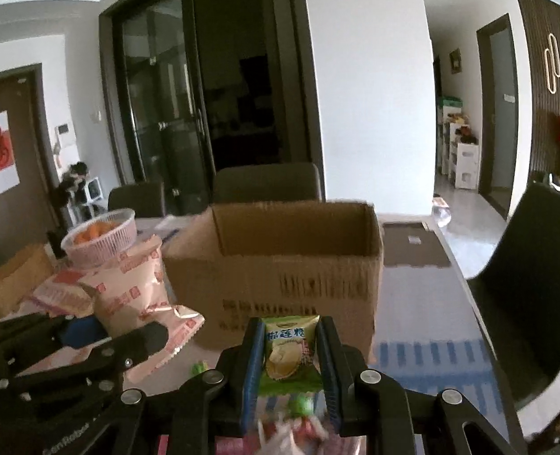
distance from camera to the spot at (505, 388)?
A: 7 cm
B: 19 cm
C: 12 cm
D: 32 cm
Answer:
B
distance from camera to the spot at (243, 324)?
A: 30 cm
B: 14 cm
Answer:
A
distance from camera to the small green-and-white snack packet at (287, 352)?
A: 10 cm
B: 6 cm
Answer:
A
distance from camera to the spot at (179, 126)?
A: 172 cm
B: 275 cm
Answer:
A
distance from camera to the tabletop at (429, 301)?
A: 37 cm
B: 17 cm
C: 4 cm
D: 8 cm
Answer:
A
distance from camera to the spot at (184, 46)?
A: 267 cm
B: 144 cm
C: 78 cm
D: 496 cm
Answer:
B
From this vantage point, how far off is the spot at (479, 98)?
A: 479 cm
B: 245 cm
C: 126 cm
Answer:
B
Which has the larger distance to the camera, the spot at (400, 61) or the spot at (406, 185)?
A: the spot at (406, 185)
B: the spot at (400, 61)
Answer:
A
